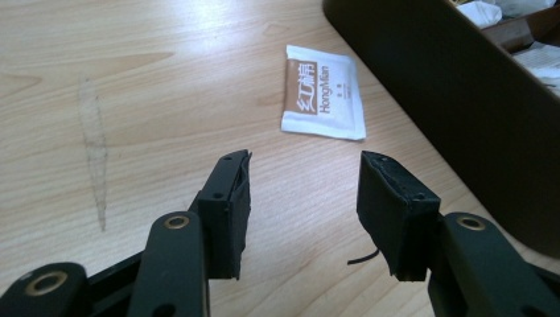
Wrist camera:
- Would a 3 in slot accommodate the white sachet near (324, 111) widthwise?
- Yes
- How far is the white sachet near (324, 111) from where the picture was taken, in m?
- 0.171 m
